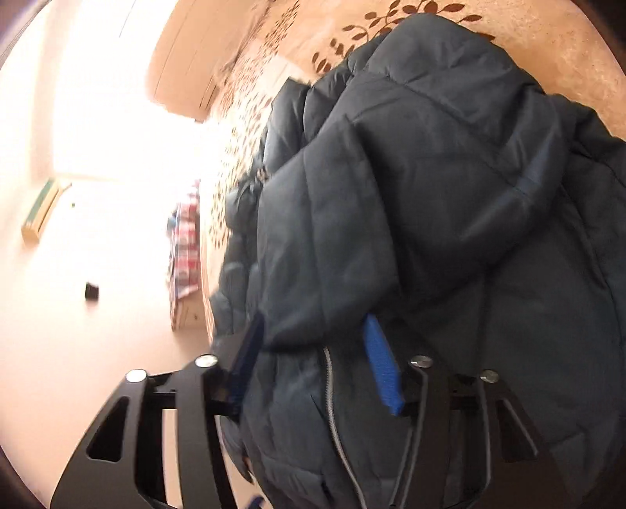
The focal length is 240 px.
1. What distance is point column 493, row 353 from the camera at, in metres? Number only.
0.093
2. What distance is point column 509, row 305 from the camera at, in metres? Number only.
0.091
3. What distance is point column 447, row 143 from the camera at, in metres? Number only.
0.107
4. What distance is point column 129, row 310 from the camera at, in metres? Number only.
1.513
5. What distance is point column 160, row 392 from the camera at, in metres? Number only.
0.060
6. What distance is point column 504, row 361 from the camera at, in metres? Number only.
0.087
